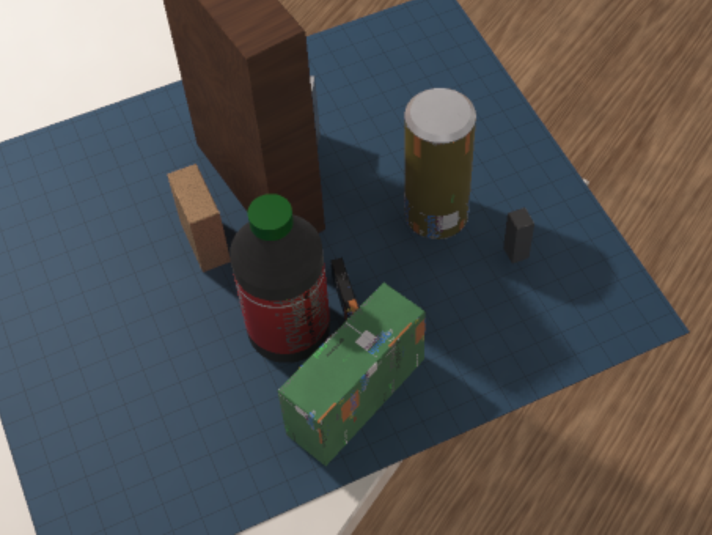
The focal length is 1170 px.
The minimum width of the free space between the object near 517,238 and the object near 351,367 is 4 inches.
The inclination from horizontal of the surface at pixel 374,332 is 0°.
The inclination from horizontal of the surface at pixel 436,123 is 0°.
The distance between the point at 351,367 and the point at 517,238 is 7 inches.
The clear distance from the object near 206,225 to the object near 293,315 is 2 inches.
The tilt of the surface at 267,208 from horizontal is 0°.
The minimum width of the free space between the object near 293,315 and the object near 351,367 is 1 inch.
